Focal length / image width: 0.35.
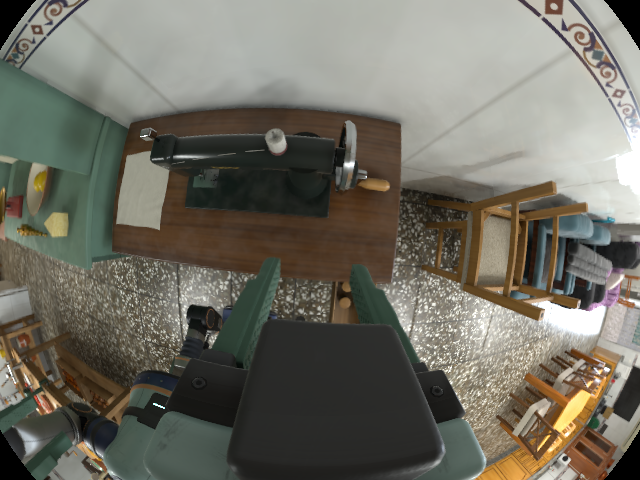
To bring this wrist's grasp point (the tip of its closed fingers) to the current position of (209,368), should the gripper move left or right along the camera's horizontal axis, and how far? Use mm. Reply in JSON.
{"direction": "left", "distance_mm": 28}

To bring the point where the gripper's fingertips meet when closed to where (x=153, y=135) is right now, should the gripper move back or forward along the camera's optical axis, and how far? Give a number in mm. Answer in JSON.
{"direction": "forward", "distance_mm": 90}

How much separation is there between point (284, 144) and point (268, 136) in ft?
0.09

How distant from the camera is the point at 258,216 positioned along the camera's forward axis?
51.8 centimetres

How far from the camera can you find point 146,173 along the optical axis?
1.623ft

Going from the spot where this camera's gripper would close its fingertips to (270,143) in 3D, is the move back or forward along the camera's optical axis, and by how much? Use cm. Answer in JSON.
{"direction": "forward", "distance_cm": 10.6}

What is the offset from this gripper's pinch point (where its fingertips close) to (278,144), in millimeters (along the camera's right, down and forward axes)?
(-52, -150, 109)

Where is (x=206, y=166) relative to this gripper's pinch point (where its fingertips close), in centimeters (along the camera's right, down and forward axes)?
(-18.4, -14.5, 15.7)

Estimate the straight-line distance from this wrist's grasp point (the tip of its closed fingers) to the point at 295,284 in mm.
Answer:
1181

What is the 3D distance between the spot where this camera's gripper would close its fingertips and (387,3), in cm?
35.8

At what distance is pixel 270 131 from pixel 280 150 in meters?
0.03

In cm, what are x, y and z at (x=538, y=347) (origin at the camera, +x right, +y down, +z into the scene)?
(253.0, 124.5, 148.6)

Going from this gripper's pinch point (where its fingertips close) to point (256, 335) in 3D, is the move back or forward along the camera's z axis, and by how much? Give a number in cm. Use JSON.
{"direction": "back", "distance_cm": 7.9}

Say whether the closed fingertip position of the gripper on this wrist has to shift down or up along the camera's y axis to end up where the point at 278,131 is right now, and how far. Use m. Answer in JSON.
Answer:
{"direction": "up", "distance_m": 0.168}

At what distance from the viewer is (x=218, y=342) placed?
74 mm

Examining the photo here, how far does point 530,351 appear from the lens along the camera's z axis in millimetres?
1476

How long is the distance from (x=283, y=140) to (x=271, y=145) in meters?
0.02

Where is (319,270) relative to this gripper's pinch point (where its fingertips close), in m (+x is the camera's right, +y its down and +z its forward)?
(0.002, 0.049, 0.364)

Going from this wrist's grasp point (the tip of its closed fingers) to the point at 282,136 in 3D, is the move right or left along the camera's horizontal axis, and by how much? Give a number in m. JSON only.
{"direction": "left", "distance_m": 0.046}

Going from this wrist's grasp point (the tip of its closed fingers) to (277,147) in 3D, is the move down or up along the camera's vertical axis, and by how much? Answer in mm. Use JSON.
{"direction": "up", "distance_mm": 149}
